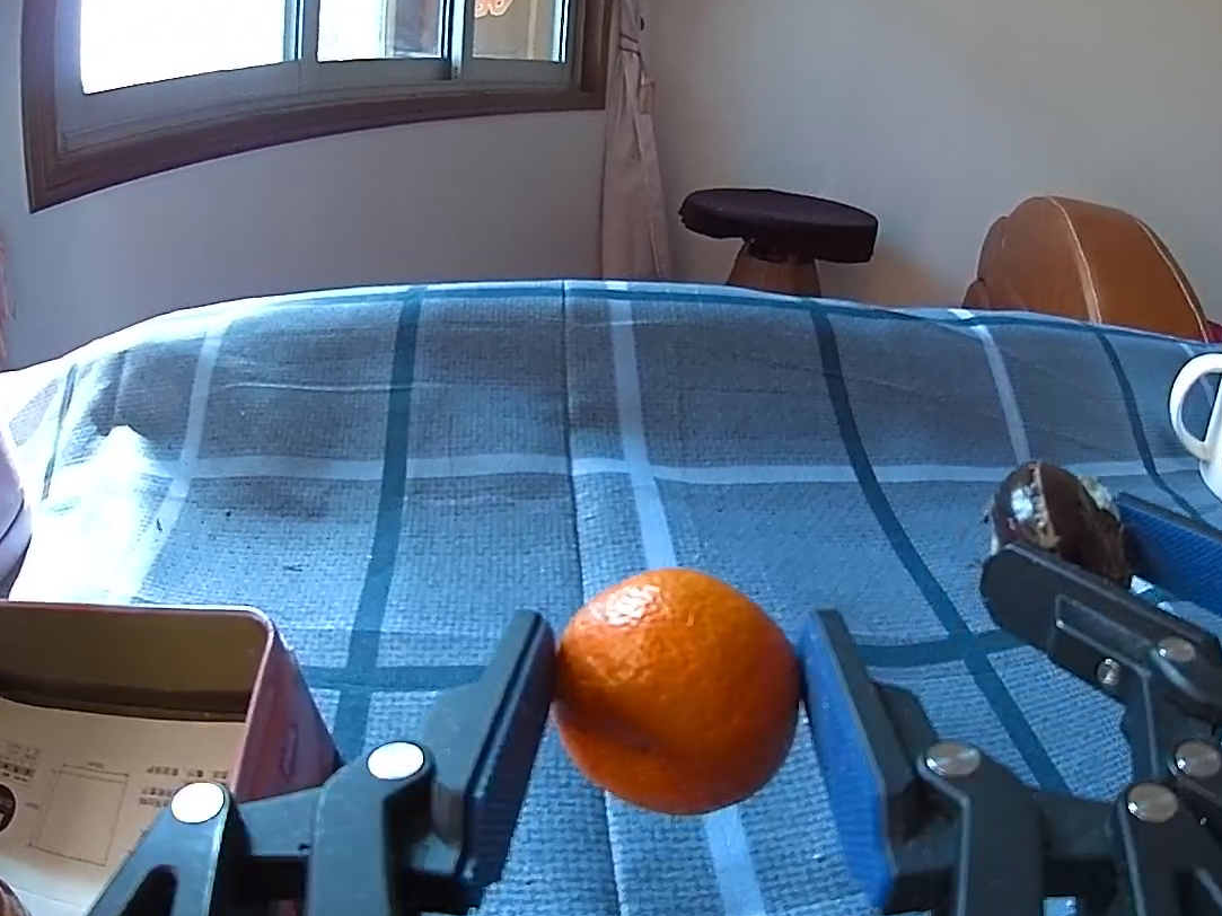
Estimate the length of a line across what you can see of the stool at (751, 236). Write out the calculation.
Real size ≈ 55.1 cm
Edges: (685, 226), (870, 256)
Apparent size = √((870 − 685)² + (256 − 226)²) = 187 px
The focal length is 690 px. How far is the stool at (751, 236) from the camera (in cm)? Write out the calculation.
Distance from the camera = focal length × real size ÷ apparent size = 690 × 55.1 ÷ 187 = 203.3 cm
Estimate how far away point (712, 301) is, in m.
0.343
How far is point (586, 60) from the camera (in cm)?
196.3
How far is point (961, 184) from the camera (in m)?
2.090
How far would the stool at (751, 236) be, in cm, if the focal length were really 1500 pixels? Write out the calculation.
Distance from the camera = focal length × real size ÷ apparent size = 1500 × 55.1 ÷ 187 = 442.0 cm
